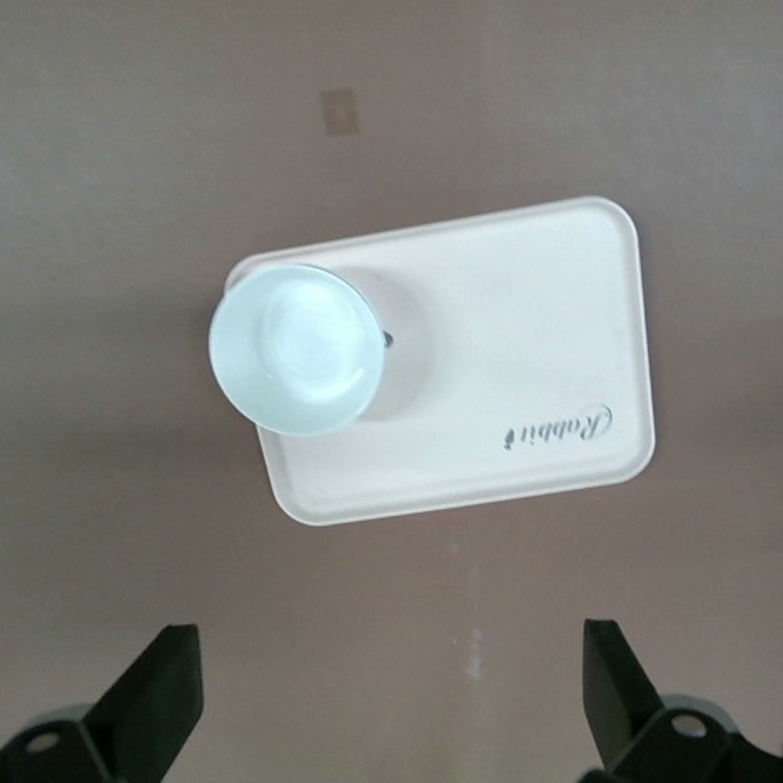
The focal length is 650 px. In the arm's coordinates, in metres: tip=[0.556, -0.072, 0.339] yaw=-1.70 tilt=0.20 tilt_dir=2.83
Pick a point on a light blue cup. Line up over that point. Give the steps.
Light blue cup: at (294, 336)
Spot straight below the gripper: (438, 342)
Gap right in the picture ≈ -0.105 m
Gap up in the picture ≈ 0.010 m
Picture right, in the arm's axes = (cos(yaw), sin(yaw)) = (cos(-1.70), sin(-1.70)) = (-0.129, -0.992)
Picture up, in the arm's axes = (-sin(yaw), cos(yaw)) = (0.992, -0.129)
Move = gap right × picture right + gap up × picture up = -0.105 × (-0.129, -0.992) + 0.010 × (0.992, -0.129) = (0.023, 0.103) m
Goal = tip + move = (0.556, -0.072) + (0.023, 0.103) = (0.579, 0.031) m
Length of the move = √(0.023² + 0.103²) = 0.106 m
Lined up before moving (within 0.02 m)? 0.106 ≥ 0.02, so no
